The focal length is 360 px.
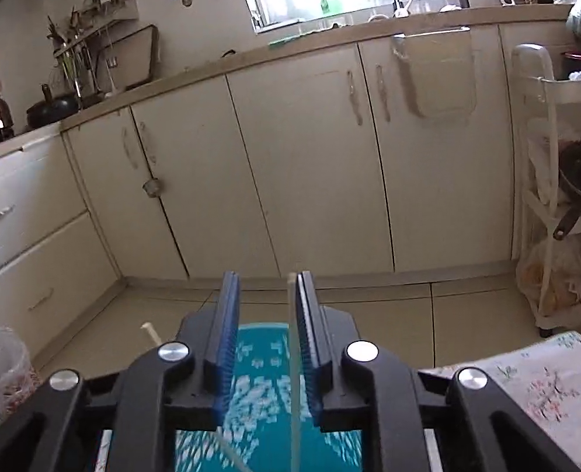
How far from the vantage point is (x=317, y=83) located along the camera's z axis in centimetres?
85.0

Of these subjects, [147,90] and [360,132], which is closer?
[360,132]

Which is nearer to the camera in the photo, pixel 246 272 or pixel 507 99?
pixel 507 99

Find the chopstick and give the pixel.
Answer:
(294, 423)

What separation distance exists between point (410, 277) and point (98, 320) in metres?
1.156

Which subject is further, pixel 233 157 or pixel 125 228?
pixel 125 228

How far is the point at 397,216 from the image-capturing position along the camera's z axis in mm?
968

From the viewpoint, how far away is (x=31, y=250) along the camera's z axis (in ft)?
3.317

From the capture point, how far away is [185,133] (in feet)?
3.333

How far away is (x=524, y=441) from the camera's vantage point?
2.02 inches

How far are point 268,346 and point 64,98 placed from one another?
1.518 m

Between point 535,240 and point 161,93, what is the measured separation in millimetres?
1129

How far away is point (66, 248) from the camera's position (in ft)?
3.803

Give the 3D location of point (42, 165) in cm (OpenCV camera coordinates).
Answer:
(-89.2, -23.1, 105.3)

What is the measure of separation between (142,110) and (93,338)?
843mm

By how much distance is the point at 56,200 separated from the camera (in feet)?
3.686

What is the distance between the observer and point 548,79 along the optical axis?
0.497 metres

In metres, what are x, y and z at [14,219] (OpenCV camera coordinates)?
(-0.920, -0.030, 0.944)
